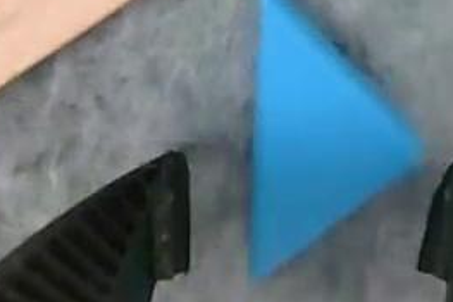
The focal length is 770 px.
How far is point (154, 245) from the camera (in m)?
0.114
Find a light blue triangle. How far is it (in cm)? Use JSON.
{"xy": [317, 130], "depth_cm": 11.4}
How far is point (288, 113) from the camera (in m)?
0.113
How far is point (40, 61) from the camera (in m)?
0.115
